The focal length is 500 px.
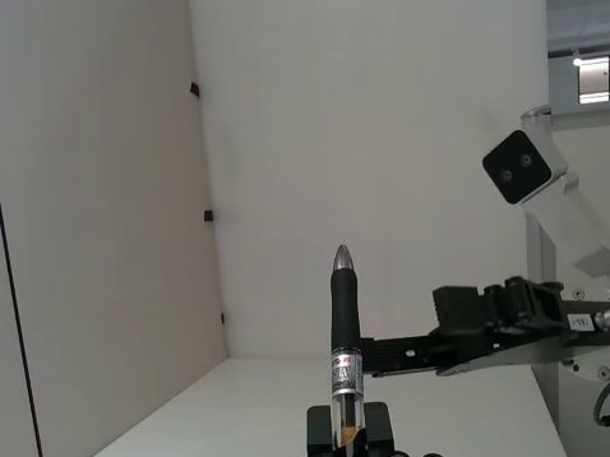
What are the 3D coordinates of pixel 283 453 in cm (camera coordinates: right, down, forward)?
(-2.3, 25.1, 54.9)

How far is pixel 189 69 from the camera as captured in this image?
83.8cm

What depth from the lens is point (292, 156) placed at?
0.83m

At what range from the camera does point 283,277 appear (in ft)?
2.83

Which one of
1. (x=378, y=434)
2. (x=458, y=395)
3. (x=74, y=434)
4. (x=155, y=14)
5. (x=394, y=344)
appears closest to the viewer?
(x=378, y=434)

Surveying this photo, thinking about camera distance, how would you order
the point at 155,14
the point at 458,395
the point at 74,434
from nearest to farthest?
1. the point at 74,434
2. the point at 458,395
3. the point at 155,14

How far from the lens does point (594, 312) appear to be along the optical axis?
270 mm

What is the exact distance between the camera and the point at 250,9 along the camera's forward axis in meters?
0.82

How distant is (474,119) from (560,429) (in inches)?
19.55

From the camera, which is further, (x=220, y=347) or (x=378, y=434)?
(x=220, y=347)

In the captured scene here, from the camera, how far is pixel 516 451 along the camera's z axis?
0.51 metres

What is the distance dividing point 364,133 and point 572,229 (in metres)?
0.49

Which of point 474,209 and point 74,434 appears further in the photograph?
point 474,209

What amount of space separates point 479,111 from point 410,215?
7.29 inches

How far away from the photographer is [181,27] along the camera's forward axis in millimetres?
818

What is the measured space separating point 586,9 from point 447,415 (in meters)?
3.21

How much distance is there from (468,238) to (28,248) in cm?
59.0

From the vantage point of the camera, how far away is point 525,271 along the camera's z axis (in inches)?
29.60

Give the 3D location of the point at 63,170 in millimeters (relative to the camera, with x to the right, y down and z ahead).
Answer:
(-261, -62, 557)

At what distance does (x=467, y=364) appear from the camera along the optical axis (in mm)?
260

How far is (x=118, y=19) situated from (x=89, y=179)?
21.9 centimetres

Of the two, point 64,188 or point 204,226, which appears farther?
point 204,226

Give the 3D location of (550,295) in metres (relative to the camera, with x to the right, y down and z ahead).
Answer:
(0.112, 0.031, 0.222)
